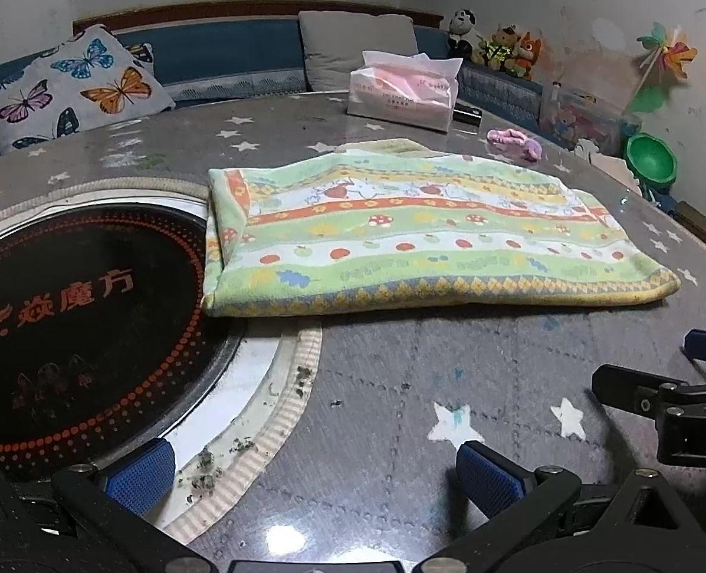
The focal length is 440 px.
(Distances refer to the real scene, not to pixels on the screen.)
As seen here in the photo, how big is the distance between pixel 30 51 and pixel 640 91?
2.498m

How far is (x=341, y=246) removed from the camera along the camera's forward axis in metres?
0.221

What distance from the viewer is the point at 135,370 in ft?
0.572

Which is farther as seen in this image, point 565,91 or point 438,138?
point 565,91

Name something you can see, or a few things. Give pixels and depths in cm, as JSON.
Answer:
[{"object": "grey star-printed tabletop", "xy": [402, 394], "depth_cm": 17.8}, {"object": "folded green-and-yellow patterned towel", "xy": [420, 241], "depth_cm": 23.0}, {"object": "round black induction hob", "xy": [42, 335], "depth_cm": 18.2}]

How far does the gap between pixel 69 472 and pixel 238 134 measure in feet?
1.252

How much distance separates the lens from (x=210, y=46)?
1523mm

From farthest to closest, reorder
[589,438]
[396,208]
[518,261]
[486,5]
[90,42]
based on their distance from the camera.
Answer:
[486,5]
[90,42]
[396,208]
[518,261]
[589,438]

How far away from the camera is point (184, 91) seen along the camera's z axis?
1.531 metres

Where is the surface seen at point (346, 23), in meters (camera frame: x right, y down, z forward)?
(-0.005, -1.172, 1.701)

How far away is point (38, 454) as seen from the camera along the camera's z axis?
0.132 meters

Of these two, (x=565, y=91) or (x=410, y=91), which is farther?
(x=565, y=91)

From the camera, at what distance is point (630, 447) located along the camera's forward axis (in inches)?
6.50

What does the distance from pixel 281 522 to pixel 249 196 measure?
19.6cm

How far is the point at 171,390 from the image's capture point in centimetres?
16.9

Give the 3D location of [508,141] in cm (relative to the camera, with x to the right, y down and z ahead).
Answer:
(17.6, -16.7, 45.7)

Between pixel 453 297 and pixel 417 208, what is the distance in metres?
0.070

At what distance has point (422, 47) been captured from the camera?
200.6 centimetres
